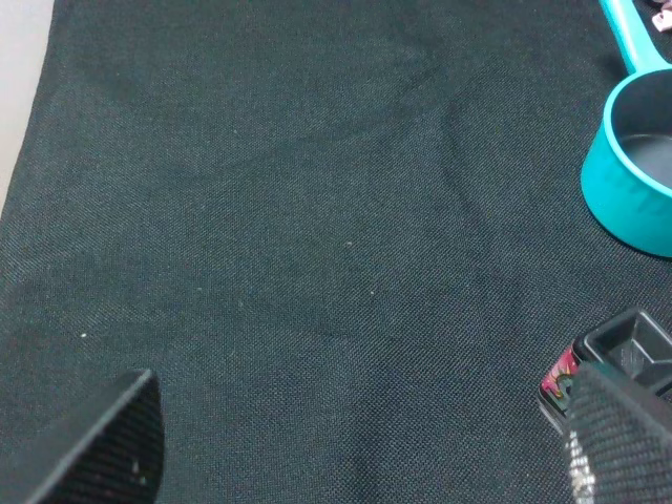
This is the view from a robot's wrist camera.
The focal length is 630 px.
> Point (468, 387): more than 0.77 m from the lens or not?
no
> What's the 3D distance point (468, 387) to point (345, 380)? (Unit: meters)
0.073
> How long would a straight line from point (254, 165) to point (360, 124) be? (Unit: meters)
0.087
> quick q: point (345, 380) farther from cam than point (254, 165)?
no
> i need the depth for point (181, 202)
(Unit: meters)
0.451
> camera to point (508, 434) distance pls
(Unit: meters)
0.364
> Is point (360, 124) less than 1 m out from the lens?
yes
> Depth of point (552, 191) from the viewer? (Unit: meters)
0.449
